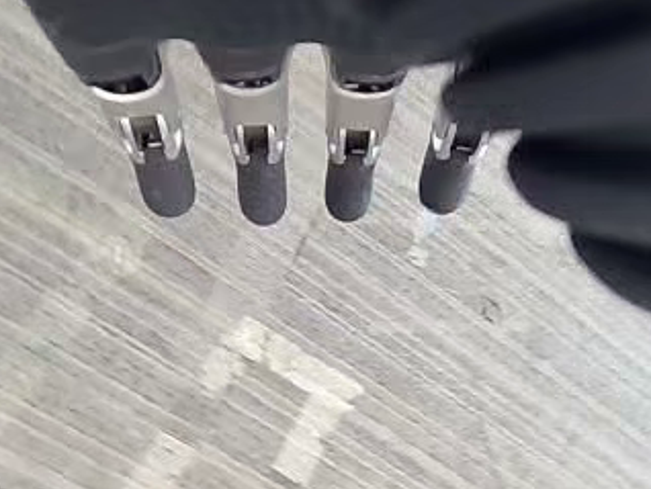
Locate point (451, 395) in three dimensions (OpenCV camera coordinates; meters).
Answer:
(0.149, 0.178, 0.732)

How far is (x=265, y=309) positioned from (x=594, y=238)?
57.7 centimetres

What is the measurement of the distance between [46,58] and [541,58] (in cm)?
64.5

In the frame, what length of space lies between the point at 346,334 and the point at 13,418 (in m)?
0.33

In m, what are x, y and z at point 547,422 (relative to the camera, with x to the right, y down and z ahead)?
(0.283, 0.226, 0.790)

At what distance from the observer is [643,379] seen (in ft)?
2.92

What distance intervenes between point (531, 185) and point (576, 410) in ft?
2.69

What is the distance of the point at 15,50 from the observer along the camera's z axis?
605 mm

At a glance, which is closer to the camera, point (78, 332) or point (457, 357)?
point (78, 332)

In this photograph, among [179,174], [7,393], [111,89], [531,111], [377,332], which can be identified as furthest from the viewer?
[377,332]

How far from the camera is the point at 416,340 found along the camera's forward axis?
730mm

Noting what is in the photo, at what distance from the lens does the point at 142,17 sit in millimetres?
86

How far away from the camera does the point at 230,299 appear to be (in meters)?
0.64

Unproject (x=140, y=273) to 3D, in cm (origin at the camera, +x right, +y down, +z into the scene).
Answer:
(-17.9, 2.7, 60.6)

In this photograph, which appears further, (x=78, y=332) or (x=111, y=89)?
(x=78, y=332)

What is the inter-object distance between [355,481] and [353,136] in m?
0.57

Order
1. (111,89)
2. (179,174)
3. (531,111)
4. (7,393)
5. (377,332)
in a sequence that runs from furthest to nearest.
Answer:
(377,332) → (7,393) → (179,174) → (111,89) → (531,111)

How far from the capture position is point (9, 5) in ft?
2.01

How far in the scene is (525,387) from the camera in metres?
0.79

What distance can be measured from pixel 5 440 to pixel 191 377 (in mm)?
160

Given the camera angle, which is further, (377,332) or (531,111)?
(377,332)

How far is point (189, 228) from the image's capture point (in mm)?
638

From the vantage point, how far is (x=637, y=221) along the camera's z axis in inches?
2.95
